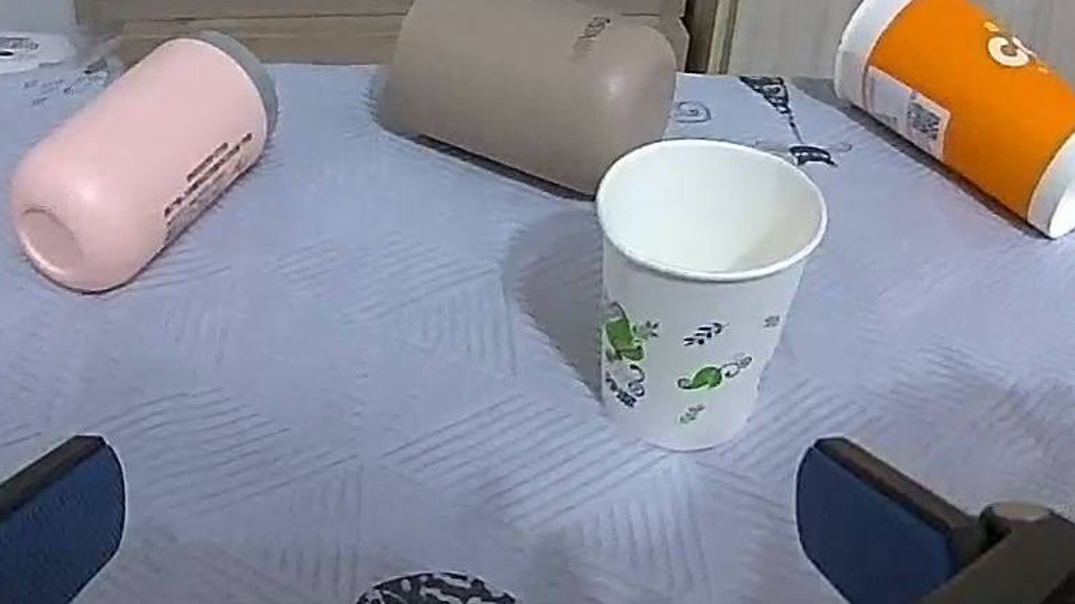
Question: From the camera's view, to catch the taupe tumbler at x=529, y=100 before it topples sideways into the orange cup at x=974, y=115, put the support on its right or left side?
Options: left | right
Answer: right

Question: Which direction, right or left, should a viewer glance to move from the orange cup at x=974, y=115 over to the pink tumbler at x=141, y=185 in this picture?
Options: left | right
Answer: left

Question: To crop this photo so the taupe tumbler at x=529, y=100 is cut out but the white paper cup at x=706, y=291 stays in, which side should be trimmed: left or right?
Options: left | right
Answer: left

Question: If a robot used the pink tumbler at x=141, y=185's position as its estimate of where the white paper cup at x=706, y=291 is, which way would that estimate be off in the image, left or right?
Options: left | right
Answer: left

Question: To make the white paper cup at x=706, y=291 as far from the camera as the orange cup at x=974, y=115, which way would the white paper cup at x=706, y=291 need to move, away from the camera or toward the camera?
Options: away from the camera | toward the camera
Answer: away from the camera

